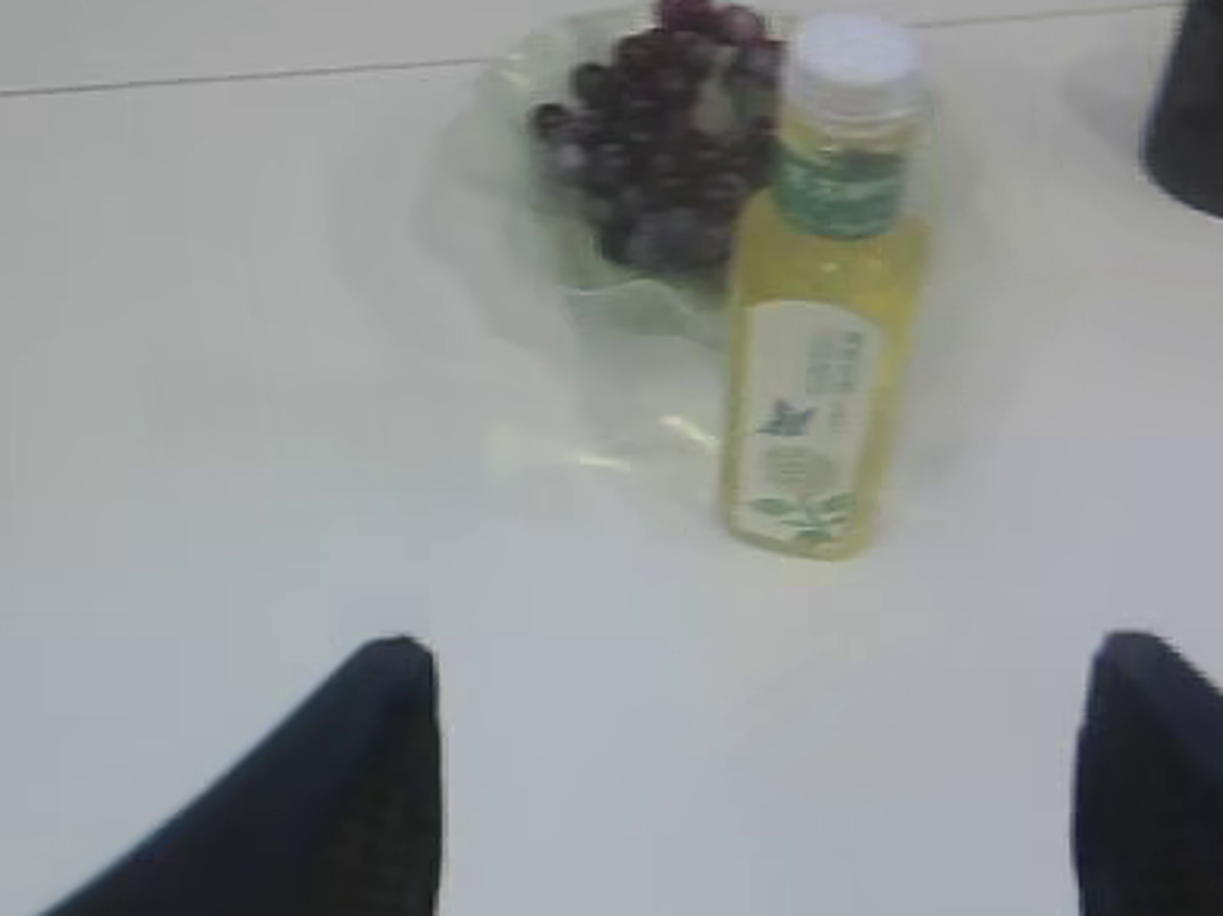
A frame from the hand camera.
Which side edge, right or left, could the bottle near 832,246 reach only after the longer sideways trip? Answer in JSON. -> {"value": "left"}
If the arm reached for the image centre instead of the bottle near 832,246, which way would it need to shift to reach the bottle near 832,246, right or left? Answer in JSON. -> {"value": "right"}
